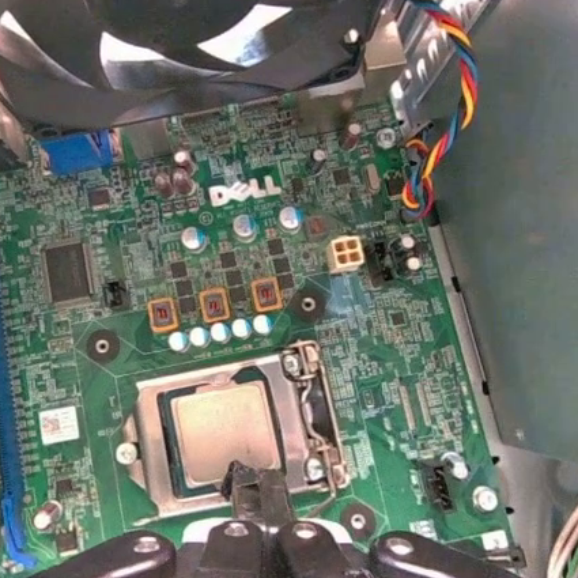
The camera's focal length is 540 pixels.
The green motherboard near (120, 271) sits twenty centimetres from the camera.
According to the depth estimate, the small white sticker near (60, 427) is nineteen centimetres from the camera.
